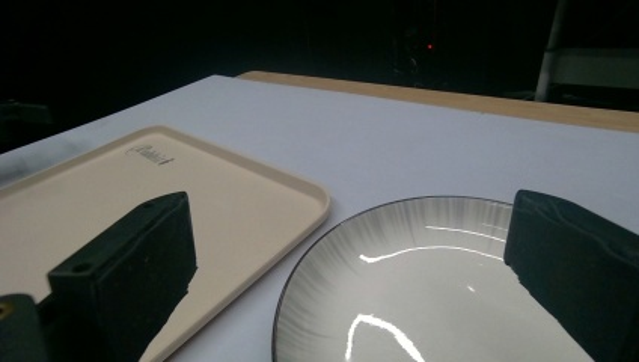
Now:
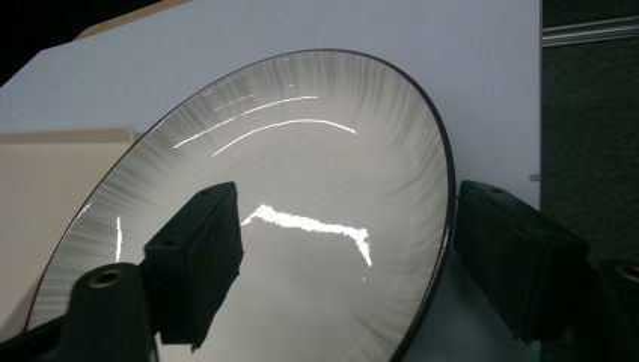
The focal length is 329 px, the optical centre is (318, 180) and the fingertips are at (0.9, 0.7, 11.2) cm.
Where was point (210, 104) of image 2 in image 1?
[424, 210]
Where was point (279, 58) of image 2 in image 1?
[506, 205]
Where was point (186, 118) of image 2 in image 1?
[400, 212]
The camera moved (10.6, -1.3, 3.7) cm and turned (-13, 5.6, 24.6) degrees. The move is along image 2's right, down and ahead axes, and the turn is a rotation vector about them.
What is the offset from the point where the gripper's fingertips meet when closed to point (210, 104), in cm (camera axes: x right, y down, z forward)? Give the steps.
Match in image 1: (424, 210)
Lens distortion: small
Without the rotation = (424, 210) rotated by (13, -5.6, -24.6) degrees = (379, 97)
Parallax in x = 379 - 210 = 169 px
Pixels from centre = 379 - 318 = 61 px
Depth = (focal length * move right - pixels from centre * move ahead) / parallax = (329 * 10.6 - 61 * 3.7) / 169 = (3487.4 - 225.7) / 169 = 3261.7 / 169 = 19.3 cm
Right of the camera = (x - centre x) * depth / focal length = (210 - 318) * 19.3 / 329 = -6.3 cm
Down from the camera = (y - centre y) * depth / focal length = (104 - 180) * 19.3 / 329 = -4.5 cm
From the fingertips = (right, down, depth) - fingertips = (-6.3, -4.5, 19.3) - (0.9, 0.7, 11.2) = (-7.2, -5.2, 8.1) cm
Would closing now pinch that exact spot? no
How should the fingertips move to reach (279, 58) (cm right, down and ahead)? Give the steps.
Match in image 1: (506, 205)
Lens distortion: small
Without the rotation = (506, 205) rotated by (13, -5.6, -24.6) degrees = (450, 59)
Parallax in x = 450 - 279 = 171 px
Pixels from centre = 450 - 318 = 132 px
Depth = (focal length * move right - pixels from centre * move ahead) / parallax = (329 * 10.6 - 132 * 3.7) / 171 = (3487.4 - 488.4) / 171 = 2999 / 171 = 17.5 cm
Right of the camera = (x - centre x) * depth / focal length = (279 - 318) * 17.5 / 329 = -2.1 cm
Down from the camera = (y - centre y) * depth / focal length = (58 - 180) * 17.5 / 329 = -6.5 cm
From the fingertips = (right, down, depth) - fingertips = (-2.1, -6.5, 17.5) - (0.9, 0.7, 11.2) = (-3.0, -7.2, 6.3) cm
Would closing now pinch that exact spot? no
